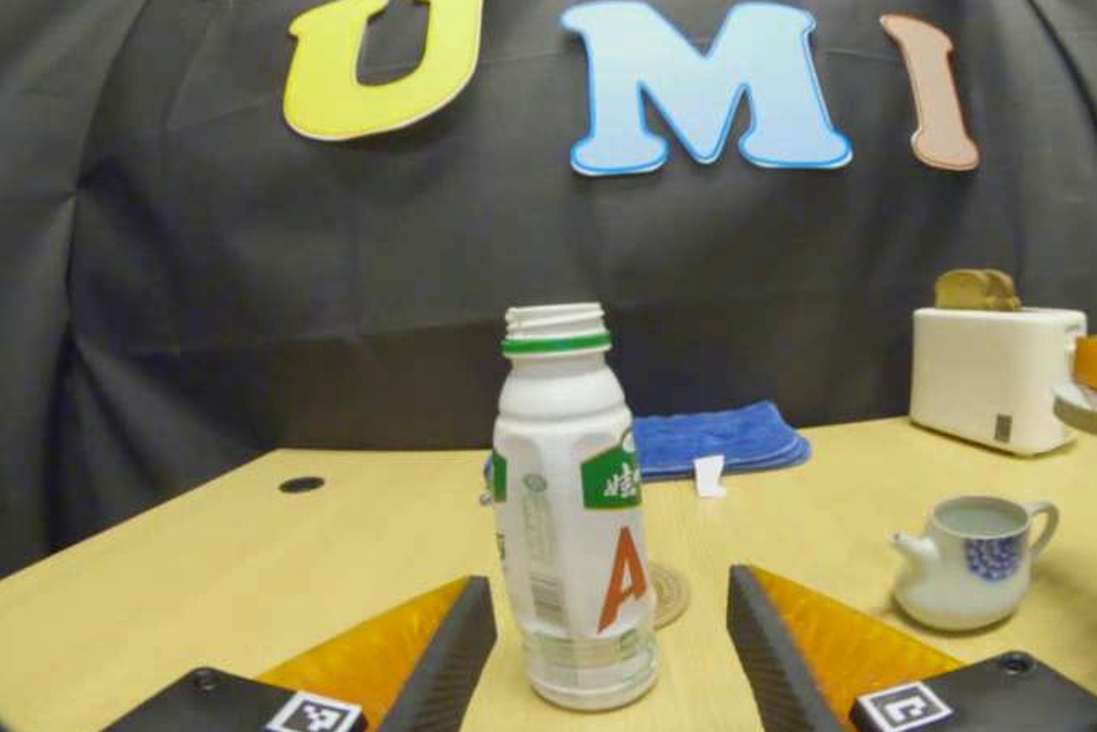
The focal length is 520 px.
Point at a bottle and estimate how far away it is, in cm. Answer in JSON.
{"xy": [564, 466], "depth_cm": 17.2}
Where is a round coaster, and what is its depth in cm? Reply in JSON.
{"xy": [672, 592], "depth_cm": 29.5}
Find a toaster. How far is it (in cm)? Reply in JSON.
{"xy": [990, 352], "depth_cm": 45.8}
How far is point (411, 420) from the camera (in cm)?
65.5
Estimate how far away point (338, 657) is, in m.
0.089
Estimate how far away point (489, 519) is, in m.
0.446
